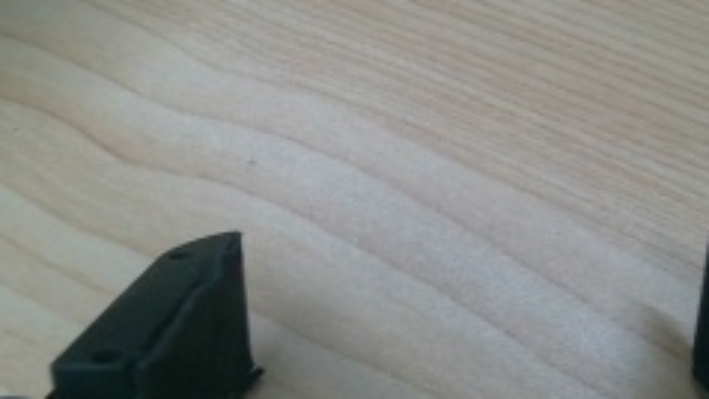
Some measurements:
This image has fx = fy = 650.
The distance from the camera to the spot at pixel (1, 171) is 13.0 cm.
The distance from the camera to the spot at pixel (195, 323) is 7.2 cm.
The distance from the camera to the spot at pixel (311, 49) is 14.0 cm.
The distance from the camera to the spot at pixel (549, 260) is 11.0 cm.
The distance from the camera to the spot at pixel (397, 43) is 13.9 cm.
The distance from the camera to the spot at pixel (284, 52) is 14.0 cm.
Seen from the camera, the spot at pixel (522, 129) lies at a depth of 12.5 cm.
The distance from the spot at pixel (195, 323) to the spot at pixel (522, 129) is 7.8 cm.
